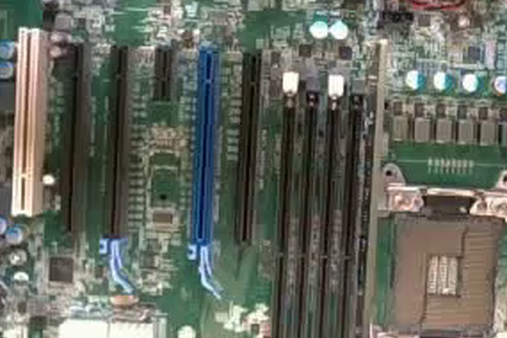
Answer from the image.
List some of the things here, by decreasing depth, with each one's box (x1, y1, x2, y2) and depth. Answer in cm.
black RAM slot: [103, 46, 130, 238]; 32.3 cm
black RAM slot: [235, 52, 262, 244]; 32.3 cm
blue expansion slot: [189, 46, 221, 260]; 32.2 cm
black RAM slot: [151, 46, 174, 103]; 32.0 cm
black RAM slot: [55, 43, 91, 233]; 31.8 cm
white expansion slot: [11, 27, 50, 217]; 31.2 cm

